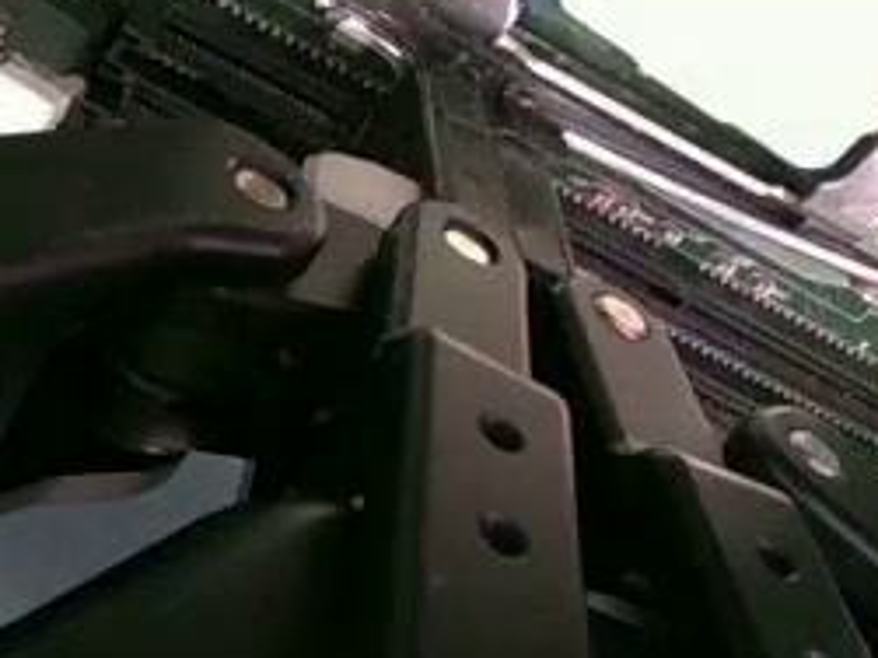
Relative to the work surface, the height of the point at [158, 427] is 5.2 centimeters.
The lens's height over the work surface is 13.3 centimeters.
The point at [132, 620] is 8.3 centimeters above the work surface.
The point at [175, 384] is 5.0 centimeters above the work surface.
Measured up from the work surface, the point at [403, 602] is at 8.2 centimeters.
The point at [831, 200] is 0.0 centimeters above the work surface.
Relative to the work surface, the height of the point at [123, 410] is 5.2 centimeters.
